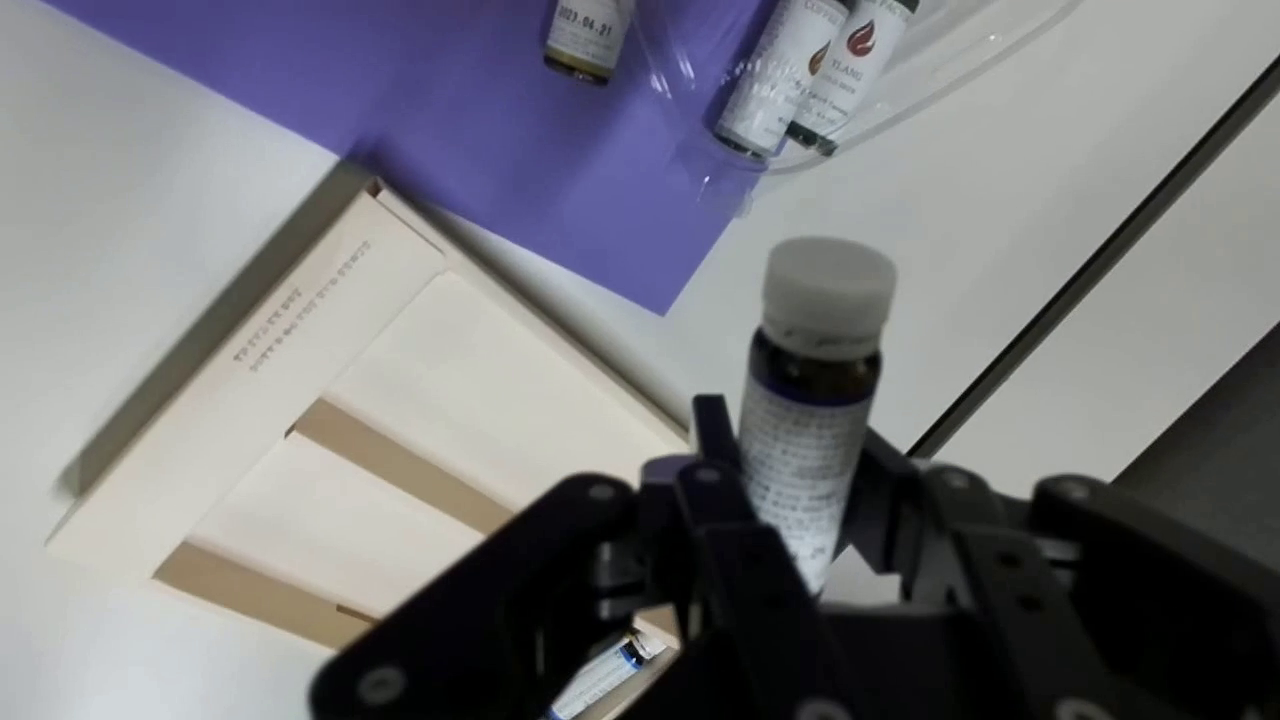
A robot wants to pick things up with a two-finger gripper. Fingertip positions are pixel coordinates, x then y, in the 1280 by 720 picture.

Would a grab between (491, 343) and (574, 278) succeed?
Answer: Yes

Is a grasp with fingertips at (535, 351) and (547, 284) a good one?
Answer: No

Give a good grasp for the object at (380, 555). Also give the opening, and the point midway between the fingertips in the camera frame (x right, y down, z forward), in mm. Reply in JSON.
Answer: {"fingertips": [[214, 266], [350, 388]], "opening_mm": 65, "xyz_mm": [-130, -12, 269]}

